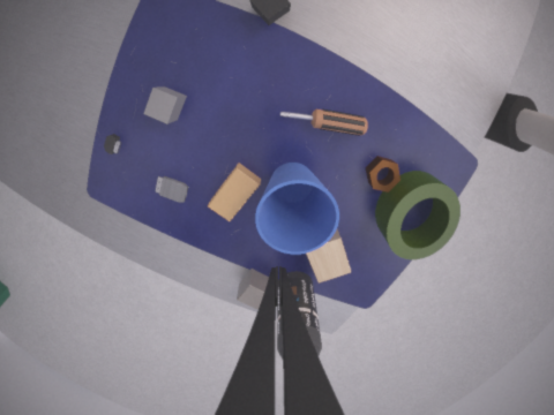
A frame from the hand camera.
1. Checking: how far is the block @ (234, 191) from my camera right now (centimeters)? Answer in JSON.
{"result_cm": 31.4}
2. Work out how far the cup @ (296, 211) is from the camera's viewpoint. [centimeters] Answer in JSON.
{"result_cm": 32.4}
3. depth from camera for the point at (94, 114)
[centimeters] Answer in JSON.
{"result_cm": 29.0}
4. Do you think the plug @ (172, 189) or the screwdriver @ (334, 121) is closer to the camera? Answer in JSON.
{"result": "screwdriver"}
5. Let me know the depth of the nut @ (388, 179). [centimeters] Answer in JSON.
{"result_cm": 32.0}
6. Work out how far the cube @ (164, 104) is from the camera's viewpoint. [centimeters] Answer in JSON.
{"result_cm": 25.8}
